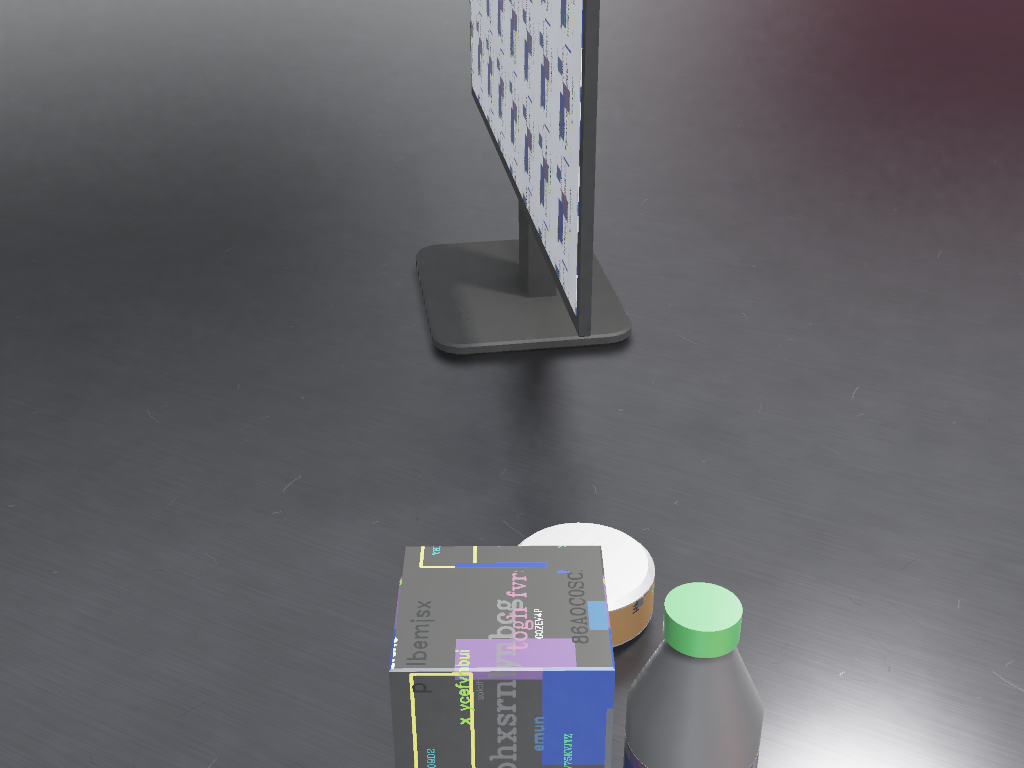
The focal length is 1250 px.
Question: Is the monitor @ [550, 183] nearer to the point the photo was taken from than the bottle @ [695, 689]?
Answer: No

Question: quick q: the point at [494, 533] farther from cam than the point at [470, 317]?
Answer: No

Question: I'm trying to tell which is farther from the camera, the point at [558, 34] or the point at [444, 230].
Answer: point at [444, 230]

